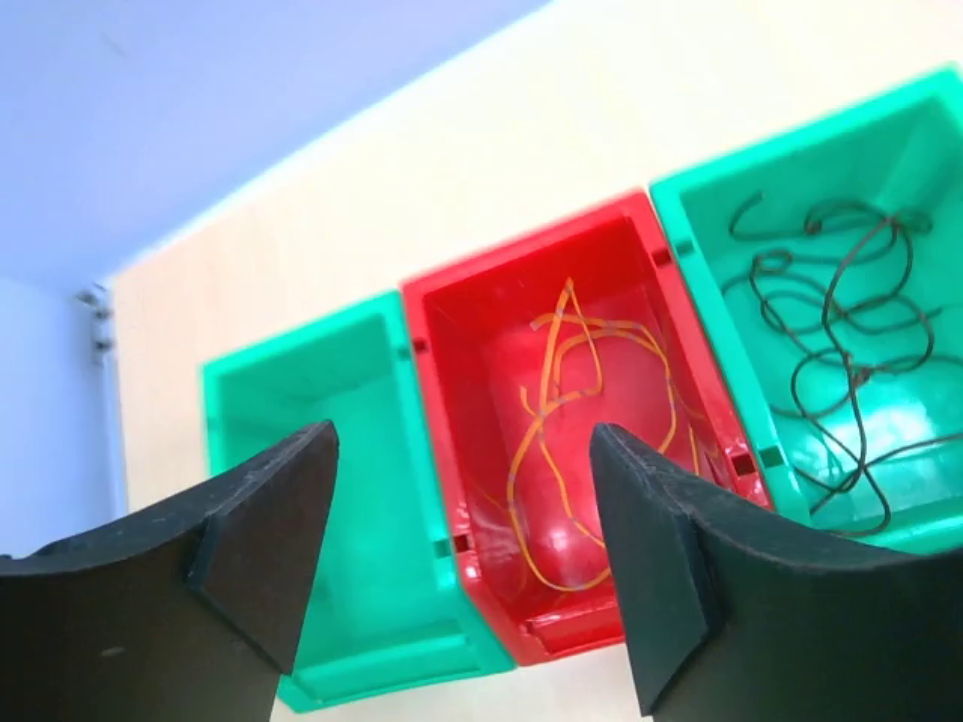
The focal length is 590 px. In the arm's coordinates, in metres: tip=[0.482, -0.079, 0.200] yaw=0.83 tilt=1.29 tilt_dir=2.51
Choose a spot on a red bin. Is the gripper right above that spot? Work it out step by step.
Red bin: pixel (560, 331)
Going straight down, the gripper lands at: (591, 517)
Error right in the image ≈ -0.008 m
Error up in the image ≈ 0.102 m
Image right, in the arm's axes = (cos(yaw), sin(yaw)) = (cos(0.83), sin(0.83)) = (0.675, 0.738)
Image up, in the arm's axes = (-sin(yaw), cos(yaw)) = (-0.738, 0.675)
Move = error right × image right + error up × image up = -0.008 × (0.675, 0.738) + 0.102 × (-0.738, 0.675) = (-0.081, 0.063) m
Goal = tip + move = (0.482, -0.079) + (-0.081, 0.063) = (0.401, -0.016) m
Length of the move = √((-0.081)² + 0.063²) = 0.103 m
Lined up (within 0.02 m)? 0.103 ≥ 0.02, so no
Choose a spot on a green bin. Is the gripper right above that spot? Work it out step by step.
Green bin: pixel (393, 623)
Going straight down, the gripper lands at: (591, 517)
Error right in the image ≈ -0.112 m
Error up in the image ≈ -0.051 m
Image right, in the arm's axes = (cos(yaw), sin(yaw)) = (cos(0.83), sin(0.83)) = (0.675, 0.738)
Image up, in the arm's axes = (-sin(yaw), cos(yaw)) = (-0.738, 0.675)
Move = error right × image right + error up × image up = -0.112 × (0.675, 0.738) + (-0.051) × (-0.738, 0.675) = (-0.038, -0.117) m
Goal = tip + move = (0.482, -0.079) + (-0.038, -0.117) = (0.444, -0.196) m
Length of the move = √((-0.038)² + (-0.117)²) = 0.123 m
Lined up (within 0.02 m)? 0.123 ≥ 0.02, so no
